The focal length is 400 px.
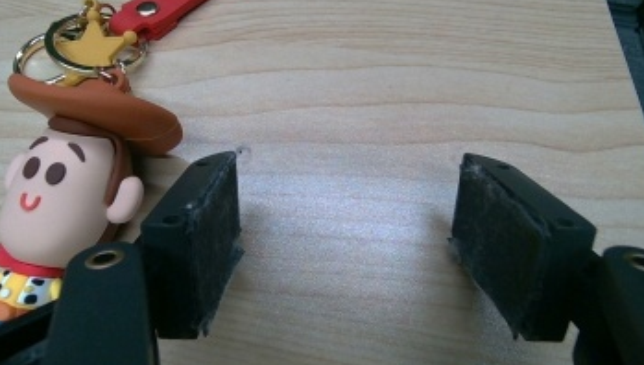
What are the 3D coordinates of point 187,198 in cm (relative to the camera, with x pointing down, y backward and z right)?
(0.3, -7.0, -2.4)

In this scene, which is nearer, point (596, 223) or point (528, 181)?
point (528, 181)

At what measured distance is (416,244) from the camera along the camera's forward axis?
10.8 cm

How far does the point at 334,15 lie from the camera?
0.486ft

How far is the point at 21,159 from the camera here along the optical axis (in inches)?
3.65

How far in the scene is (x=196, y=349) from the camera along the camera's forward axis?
9.5 centimetres

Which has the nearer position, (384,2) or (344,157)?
(344,157)

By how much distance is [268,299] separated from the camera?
101 millimetres

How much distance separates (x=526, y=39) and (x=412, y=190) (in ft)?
0.258

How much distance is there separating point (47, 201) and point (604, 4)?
197 mm

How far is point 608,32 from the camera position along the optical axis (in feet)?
0.485

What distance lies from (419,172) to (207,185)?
0.217ft

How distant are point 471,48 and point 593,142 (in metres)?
0.050

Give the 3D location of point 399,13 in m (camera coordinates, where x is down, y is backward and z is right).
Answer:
(-0.064, -0.150, 0.029)

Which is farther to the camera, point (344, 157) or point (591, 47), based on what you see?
point (591, 47)

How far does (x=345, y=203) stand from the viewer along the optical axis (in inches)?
4.46

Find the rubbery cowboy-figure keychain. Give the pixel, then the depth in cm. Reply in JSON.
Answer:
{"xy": [63, 188], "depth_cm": 8.5}

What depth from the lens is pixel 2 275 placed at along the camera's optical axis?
0.284ft
